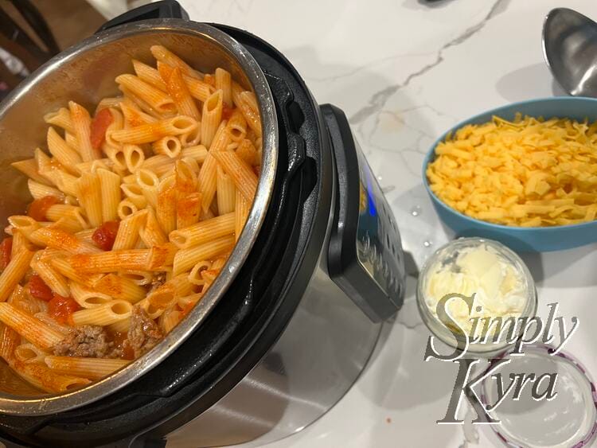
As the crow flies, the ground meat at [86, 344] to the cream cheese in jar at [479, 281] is 23 cm.
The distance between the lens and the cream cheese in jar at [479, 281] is 43 cm.
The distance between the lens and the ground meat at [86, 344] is 38 cm.
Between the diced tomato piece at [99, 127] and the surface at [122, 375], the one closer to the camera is the surface at [122, 375].
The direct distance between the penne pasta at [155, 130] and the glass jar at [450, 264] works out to 20 cm.
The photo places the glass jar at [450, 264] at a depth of 45 cm.
